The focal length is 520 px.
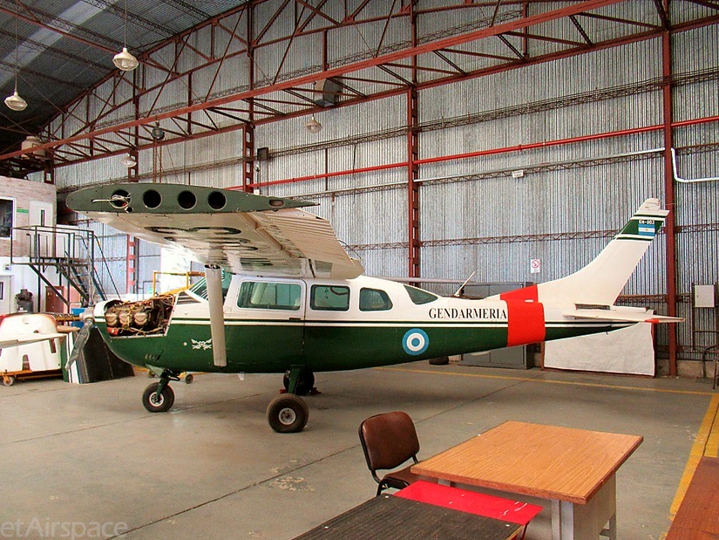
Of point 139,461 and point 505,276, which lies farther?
point 505,276

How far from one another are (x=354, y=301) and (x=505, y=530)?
5644 mm

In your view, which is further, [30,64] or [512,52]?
[30,64]

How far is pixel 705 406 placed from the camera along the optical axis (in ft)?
25.2

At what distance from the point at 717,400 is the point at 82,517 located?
28.7ft

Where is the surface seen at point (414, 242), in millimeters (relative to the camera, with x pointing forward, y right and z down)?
(13853, 1456, -715)

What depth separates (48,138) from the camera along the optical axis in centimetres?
2298

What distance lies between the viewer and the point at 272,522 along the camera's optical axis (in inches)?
147

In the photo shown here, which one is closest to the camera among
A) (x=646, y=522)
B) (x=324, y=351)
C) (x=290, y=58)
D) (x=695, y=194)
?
(x=646, y=522)

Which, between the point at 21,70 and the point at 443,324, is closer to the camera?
the point at 443,324

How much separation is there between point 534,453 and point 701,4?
439 inches

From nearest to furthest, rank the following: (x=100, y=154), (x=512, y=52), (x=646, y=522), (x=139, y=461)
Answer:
(x=646, y=522) < (x=139, y=461) < (x=512, y=52) < (x=100, y=154)

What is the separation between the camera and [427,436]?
19.8 feet

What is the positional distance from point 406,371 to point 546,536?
31.0 feet

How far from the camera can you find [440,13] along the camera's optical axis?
43.6 ft

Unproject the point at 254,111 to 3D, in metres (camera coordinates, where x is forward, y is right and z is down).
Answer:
(15.69, -3.16, -4.74)

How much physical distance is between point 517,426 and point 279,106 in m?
15.0

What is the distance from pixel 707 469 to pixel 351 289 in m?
4.77

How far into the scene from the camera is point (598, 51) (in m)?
11.7

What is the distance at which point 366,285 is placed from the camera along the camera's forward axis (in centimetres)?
753

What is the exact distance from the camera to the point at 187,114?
18946mm

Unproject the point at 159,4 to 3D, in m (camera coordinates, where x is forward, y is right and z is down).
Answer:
(16.16, -6.16, -8.13)

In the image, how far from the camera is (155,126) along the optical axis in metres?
18.0
